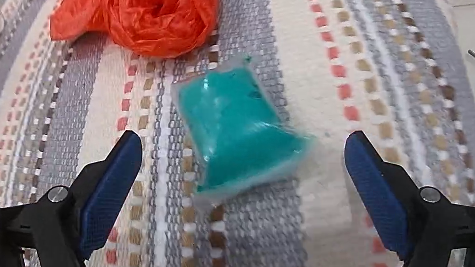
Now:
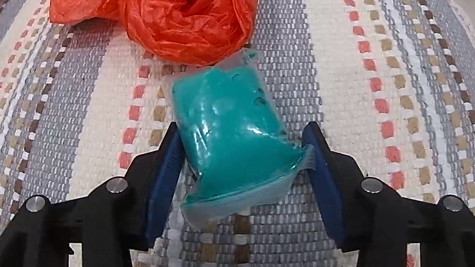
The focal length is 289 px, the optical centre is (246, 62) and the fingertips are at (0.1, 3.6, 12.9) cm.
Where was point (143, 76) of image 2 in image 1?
[131, 74]
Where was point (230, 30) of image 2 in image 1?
[194, 24]
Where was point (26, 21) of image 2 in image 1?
[33, 44]
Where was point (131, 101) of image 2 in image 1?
[123, 95]
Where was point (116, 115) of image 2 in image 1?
[111, 109]
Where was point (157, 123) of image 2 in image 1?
[143, 110]
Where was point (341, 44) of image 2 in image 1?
[300, 21]
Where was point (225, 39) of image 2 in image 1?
[190, 31]
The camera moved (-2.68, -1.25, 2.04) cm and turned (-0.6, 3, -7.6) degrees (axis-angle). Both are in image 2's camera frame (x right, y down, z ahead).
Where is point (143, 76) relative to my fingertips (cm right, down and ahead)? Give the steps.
Same point in image 1: (131, 74)
Lens distortion: too large to triangulate
Depth ≈ 15.3 cm
Right of the camera ≈ -5.7 cm
Down from the camera ≈ 0.8 cm
Offset = (right, down, depth) - fingertips = (-5.7, 0.8, 15.3) - (0.1, 3.6, 12.9) = (-5.8, -2.8, 2.4) cm
Would the fingertips close on that exact spot? no
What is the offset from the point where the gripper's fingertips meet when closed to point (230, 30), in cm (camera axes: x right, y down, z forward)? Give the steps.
Same point in image 1: (194, 24)
Lens distortion: small
With the camera's turn undone = (194, 24) rotated by (0.6, -3, 7.6) degrees = (184, 13)
Parallax in x = 184 - 230 = -46 px
Pixels from centre = 184 - 246 = -62 px
Depth = (focal length × move right - pixels from centre × move ahead) / parallax = (289 × (-2.68) - (-62) × 2.04) / (-46) = (-774.52 - (-126.48)) / (-46) = -648.04 / (-46) = 14.1 cm
Right of the camera = (x - centre x) × depth / focal length = (230 - 246) × 14.1 / 289 = -0.8 cm
Down from the camera = (y - centre y) × depth / focal length = (30 - 62) × 14.1 / 289 = -1.6 cm
Offset = (right, down, depth) - fingertips = (-0.8, -1.6, 14.1) - (0.1, 3.6, 12.9) = (-0.9, -5.2, 1.2) cm
Would the fingertips close on that exact spot? no
